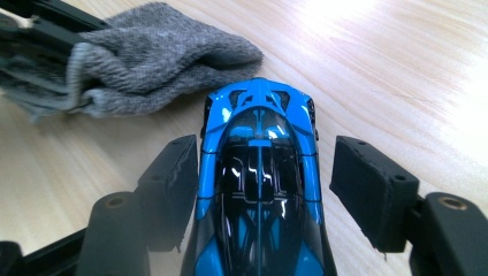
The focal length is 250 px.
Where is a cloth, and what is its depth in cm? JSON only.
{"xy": [161, 55], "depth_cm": 14.6}
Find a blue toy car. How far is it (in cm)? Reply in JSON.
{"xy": [259, 236], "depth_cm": 10.4}
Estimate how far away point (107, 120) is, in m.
0.177
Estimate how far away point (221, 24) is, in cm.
22.7
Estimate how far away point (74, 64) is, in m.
0.125
